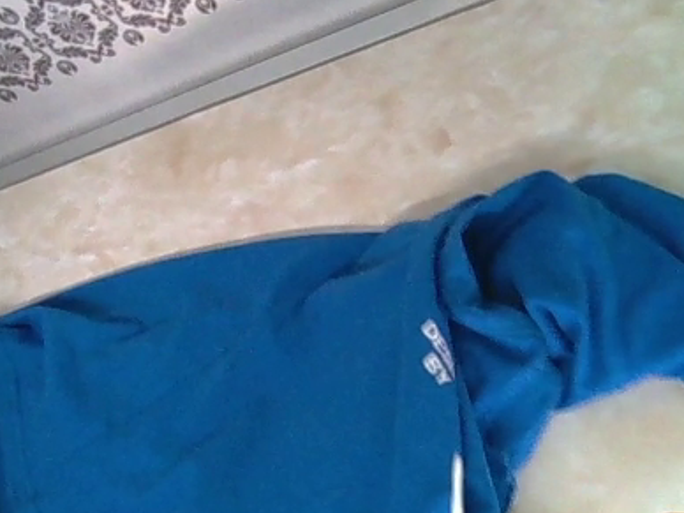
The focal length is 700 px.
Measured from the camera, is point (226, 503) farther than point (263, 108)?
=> no
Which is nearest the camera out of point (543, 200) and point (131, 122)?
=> The closer one is point (543, 200).
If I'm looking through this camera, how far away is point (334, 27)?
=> Its depth is about 0.472 metres.
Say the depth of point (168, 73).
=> 0.512 metres, roughly.
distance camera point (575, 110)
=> Point (575, 110) sits about 0.380 metres away.
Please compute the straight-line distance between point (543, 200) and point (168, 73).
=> The distance is about 0.312 metres.
